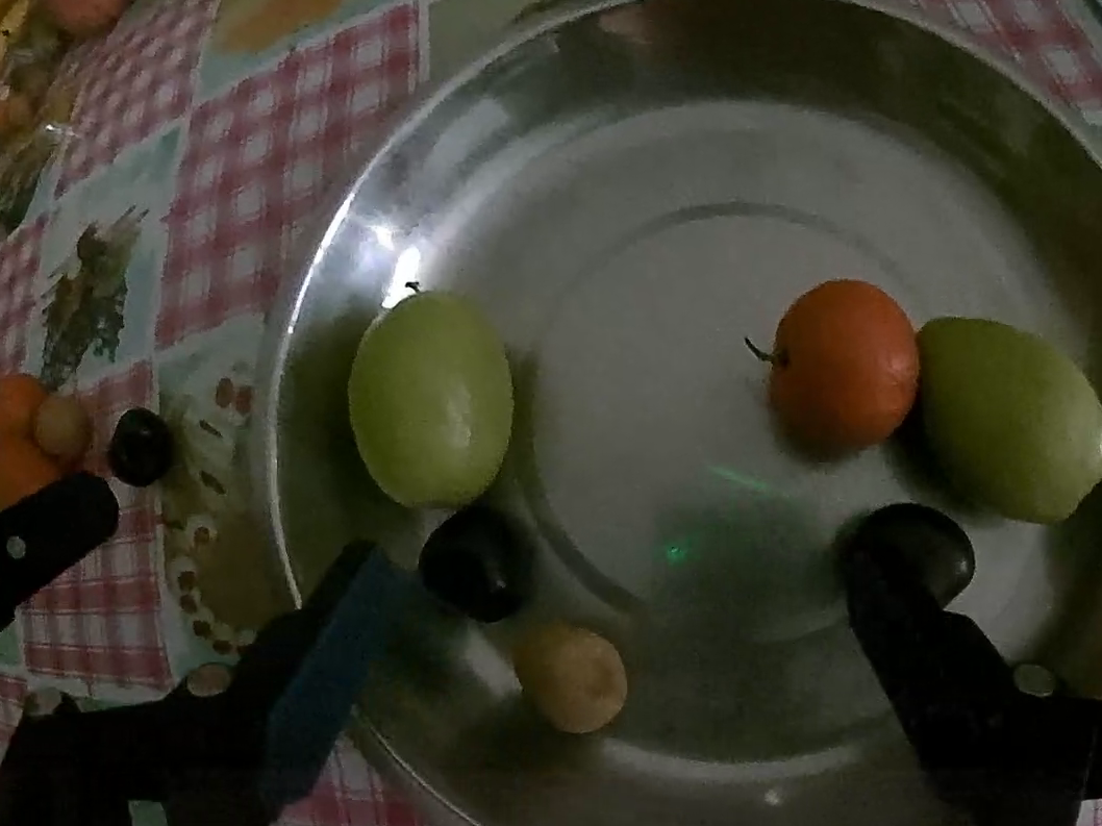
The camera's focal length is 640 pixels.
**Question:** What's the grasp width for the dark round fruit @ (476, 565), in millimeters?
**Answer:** 26

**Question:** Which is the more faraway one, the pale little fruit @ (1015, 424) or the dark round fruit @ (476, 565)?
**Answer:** dark round fruit

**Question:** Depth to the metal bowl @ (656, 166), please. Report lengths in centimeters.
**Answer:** 17.6

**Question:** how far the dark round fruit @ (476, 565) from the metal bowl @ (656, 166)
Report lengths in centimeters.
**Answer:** 11.8

